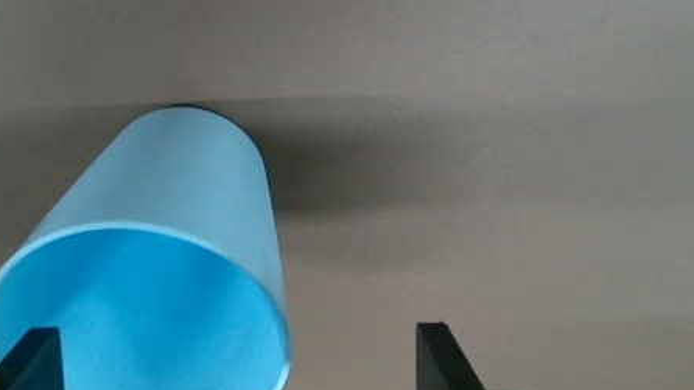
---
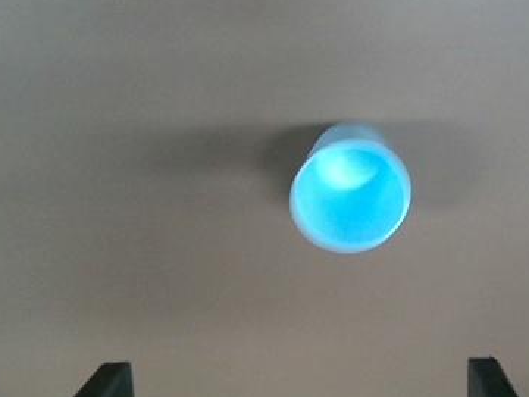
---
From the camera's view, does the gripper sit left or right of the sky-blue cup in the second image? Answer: Left.
